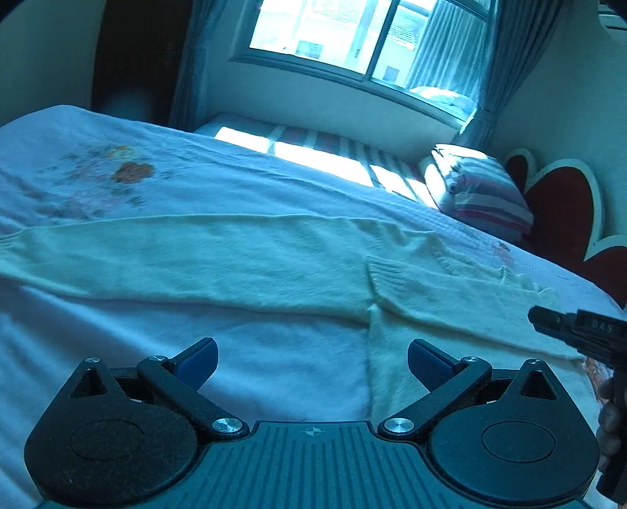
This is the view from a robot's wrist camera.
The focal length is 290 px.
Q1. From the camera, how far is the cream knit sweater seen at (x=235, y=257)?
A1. 223 mm

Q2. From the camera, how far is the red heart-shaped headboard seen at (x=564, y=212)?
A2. 1100 mm

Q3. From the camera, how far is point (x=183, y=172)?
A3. 301 mm

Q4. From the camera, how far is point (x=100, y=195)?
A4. 227 mm

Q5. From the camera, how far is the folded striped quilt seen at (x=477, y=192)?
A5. 1170 mm

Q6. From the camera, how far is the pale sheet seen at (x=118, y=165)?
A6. 276 mm

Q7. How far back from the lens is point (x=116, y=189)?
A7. 242 mm

